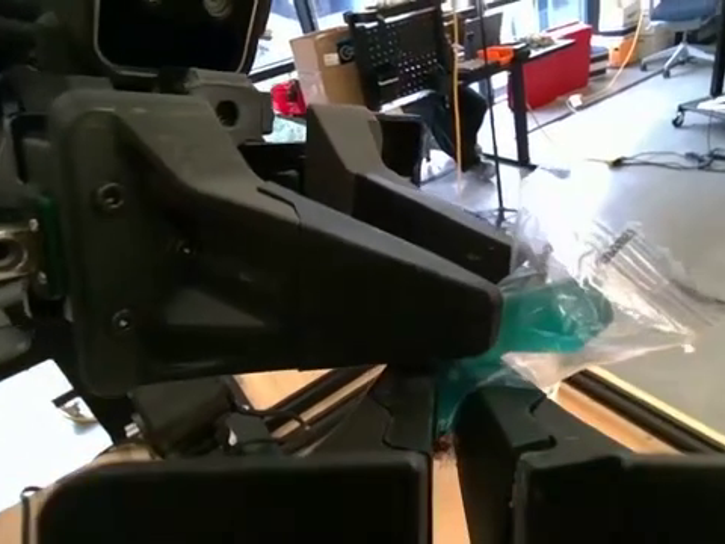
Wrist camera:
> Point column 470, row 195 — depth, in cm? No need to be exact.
314 cm
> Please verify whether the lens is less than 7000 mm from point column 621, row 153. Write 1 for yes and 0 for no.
1
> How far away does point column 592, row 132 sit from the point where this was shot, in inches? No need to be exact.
143 in
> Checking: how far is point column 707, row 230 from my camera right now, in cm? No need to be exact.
221 cm
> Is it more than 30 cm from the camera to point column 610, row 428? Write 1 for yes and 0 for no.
1
